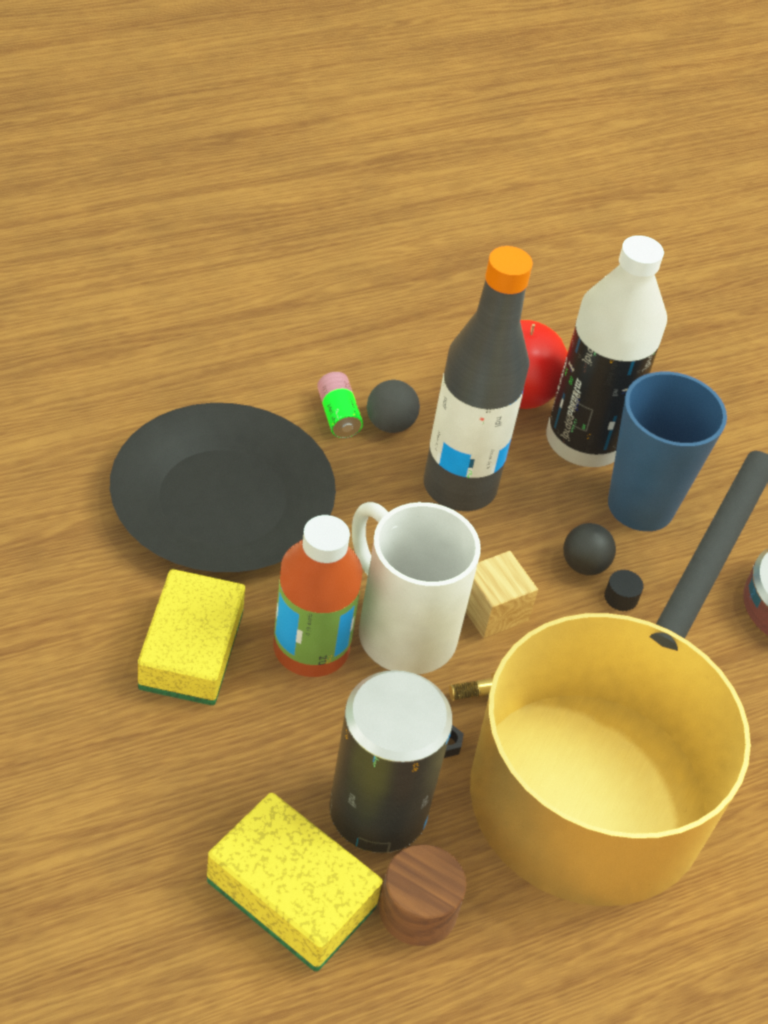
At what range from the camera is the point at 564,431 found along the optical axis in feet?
4.240

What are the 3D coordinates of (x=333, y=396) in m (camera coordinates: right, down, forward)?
(-0.040, -0.092, 1.293)

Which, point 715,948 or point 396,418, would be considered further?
point 396,418

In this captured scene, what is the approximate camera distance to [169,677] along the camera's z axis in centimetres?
110.2

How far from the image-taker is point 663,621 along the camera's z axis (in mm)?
1093

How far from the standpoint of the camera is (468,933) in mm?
1031

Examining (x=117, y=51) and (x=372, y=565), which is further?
(x=117, y=51)

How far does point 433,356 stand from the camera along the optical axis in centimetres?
137.1

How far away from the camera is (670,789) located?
1.113 metres

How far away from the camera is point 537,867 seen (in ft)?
3.412

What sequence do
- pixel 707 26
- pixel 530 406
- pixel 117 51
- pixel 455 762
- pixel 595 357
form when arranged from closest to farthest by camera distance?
pixel 455 762 → pixel 595 357 → pixel 530 406 → pixel 117 51 → pixel 707 26

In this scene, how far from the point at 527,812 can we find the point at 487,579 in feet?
0.700

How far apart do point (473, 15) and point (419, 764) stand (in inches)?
39.64

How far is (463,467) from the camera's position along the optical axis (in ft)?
4.014

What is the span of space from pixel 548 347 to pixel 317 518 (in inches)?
12.48

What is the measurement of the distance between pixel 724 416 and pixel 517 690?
0.266 meters

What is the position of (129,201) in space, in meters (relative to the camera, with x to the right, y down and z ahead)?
(-0.230, -0.280, 1.456)
